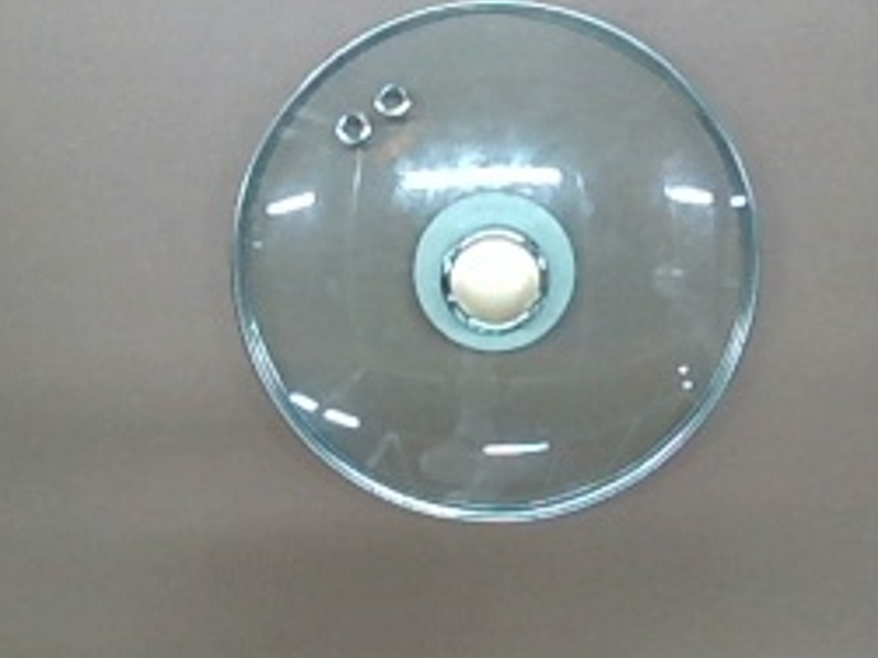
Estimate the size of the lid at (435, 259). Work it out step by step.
Real size ≈ 24.2 cm
Opposite edges: (236, 259), (757, 259)
Size in pixels = 757 - 236 = 521 px
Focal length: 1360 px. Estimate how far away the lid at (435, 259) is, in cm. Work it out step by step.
Distance from the camera = focal length · real size / size in pixels = 1360 · 24.2 / 521 = 63.2 cm
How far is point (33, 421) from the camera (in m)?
0.637
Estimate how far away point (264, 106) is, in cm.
62.4
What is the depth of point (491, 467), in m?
0.639
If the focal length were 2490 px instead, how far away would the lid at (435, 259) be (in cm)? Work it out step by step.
Distance from the camera = focal length · real size / size in pixels = 2490 · 24.2 / 521 = 115.7 cm
